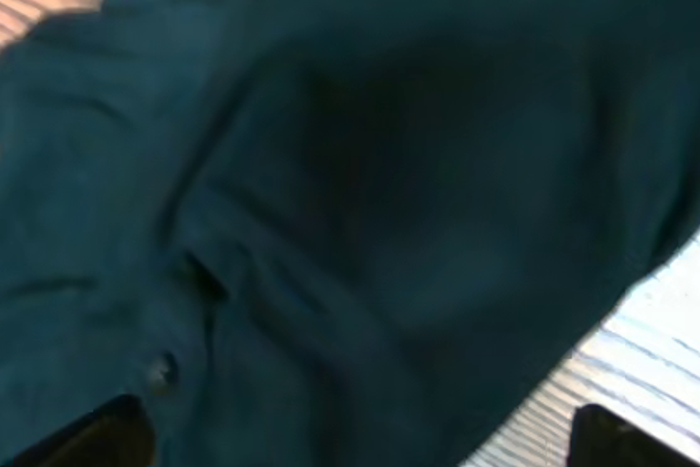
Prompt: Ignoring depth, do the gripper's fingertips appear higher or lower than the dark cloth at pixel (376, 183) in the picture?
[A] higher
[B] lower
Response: [B]

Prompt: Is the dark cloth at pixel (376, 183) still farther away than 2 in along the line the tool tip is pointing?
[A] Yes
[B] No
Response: [A]

